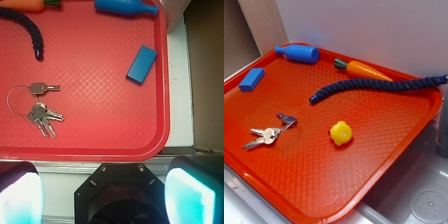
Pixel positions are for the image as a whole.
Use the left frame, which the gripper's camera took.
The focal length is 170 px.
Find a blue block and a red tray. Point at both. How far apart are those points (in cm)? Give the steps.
Blue block: pixel (141, 64), depth ≈ 28.3 cm
Red tray: pixel (97, 144), depth ≈ 28.3 cm
Gap in the image plane ≈ 15.3 cm
Depth gap = 28.3 - 28.3 = 0.0 cm
Distance = √(gap in the image plane² + depth gap²) = √(15.3² + 0.0²) = 15.3 cm
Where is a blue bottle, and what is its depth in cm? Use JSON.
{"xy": [122, 2], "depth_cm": 28.3}
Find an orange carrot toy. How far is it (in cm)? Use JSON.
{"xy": [27, 1], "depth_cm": 29.1}
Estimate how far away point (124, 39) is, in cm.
30.1
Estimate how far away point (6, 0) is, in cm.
29.4
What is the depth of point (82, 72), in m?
0.30
